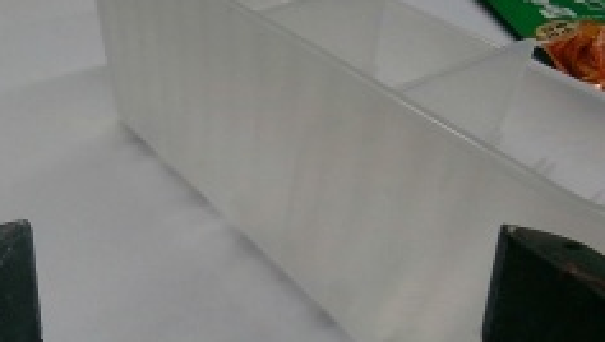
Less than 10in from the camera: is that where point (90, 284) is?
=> yes
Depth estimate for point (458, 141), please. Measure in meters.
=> 0.122m
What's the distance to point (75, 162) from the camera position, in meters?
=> 0.240m
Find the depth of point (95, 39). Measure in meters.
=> 0.338m
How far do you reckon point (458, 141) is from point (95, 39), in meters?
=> 0.279m
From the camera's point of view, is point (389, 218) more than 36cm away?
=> no
